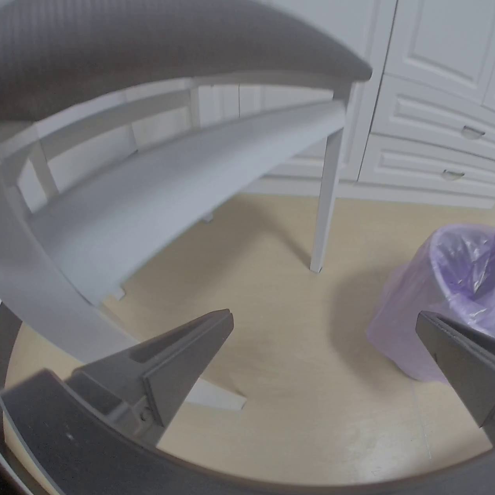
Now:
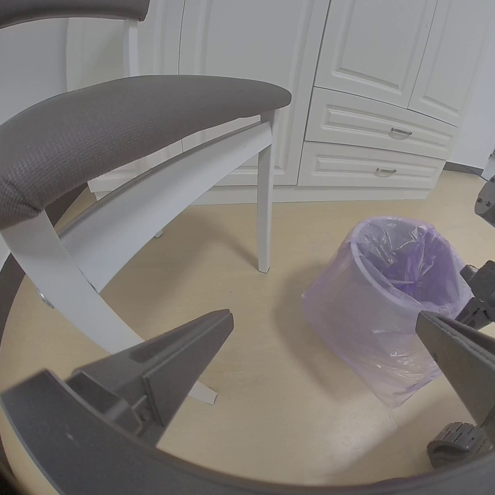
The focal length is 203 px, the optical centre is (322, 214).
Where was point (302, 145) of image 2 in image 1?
[367, 137]
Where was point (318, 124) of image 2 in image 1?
[386, 114]
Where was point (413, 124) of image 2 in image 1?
[486, 123]
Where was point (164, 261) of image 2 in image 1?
[211, 247]
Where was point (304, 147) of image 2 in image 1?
[369, 139]
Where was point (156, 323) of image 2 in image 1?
[193, 311]
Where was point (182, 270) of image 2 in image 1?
[228, 258]
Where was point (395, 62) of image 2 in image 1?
[470, 53]
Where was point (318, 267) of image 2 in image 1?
[375, 273]
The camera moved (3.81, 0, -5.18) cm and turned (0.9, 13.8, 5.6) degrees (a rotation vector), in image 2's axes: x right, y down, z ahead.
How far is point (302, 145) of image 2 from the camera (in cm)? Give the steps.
Match in image 1: (367, 137)
Lens distortion: small
With the camera's turn undone = (367, 137) rotated by (-0.9, -13.8, -5.6) degrees = (310, 141)
Parallax in x = 310 − 302 = 8 px, too small to triangulate
Estimated depth ≈ 69.2 cm
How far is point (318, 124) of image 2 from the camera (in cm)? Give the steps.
Match in image 1: (386, 114)
Lens distortion: too large to triangulate
Estimated depth ≈ 65.8 cm
